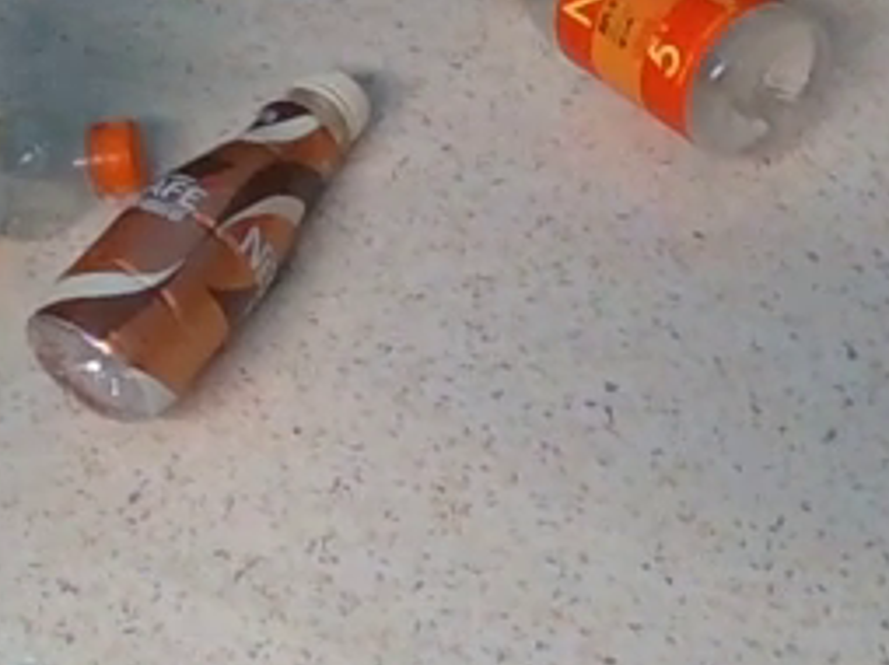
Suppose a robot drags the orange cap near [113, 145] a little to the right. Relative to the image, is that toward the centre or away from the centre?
toward the centre
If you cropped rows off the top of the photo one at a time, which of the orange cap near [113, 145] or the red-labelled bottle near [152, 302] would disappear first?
the orange cap
